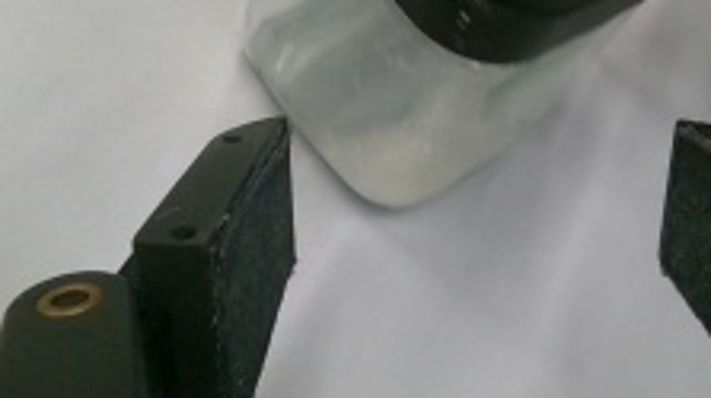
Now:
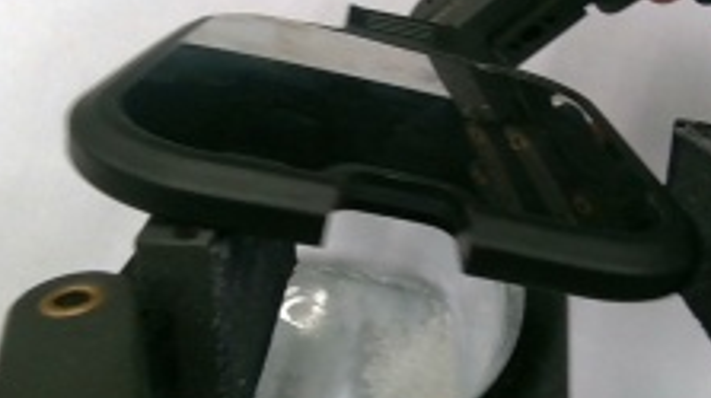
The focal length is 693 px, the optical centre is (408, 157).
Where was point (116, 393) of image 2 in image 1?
on the gripper
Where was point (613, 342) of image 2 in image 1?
[640, 101]
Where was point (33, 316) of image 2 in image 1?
on the gripper
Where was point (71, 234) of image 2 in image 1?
out of view
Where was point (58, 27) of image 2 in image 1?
out of view
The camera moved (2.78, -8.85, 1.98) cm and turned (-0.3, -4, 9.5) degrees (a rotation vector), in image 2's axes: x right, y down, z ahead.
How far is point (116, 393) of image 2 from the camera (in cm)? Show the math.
Match in image 1: it moves with the camera, so can't triangulate
Depth: about 5.8 cm
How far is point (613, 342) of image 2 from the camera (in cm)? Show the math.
Match in image 1: (640, 101)
Lens distortion: small
With the camera's turn undone = (640, 101) rotated by (0.3, 4, -9.5) degrees = (682, 53)
Parallax in y = 53 - 342 = -289 px
Pixels from centre = 53 - 157 = -104 px
Depth = (focal length * move down - pixels from centre * move ahead) / parallax = (693 * (-8.85) - (-104) * 1.98) / (-289) = (-6133.05 - (-205.92)) / (-289) = -5927.13 / (-289) = 20.5 cm
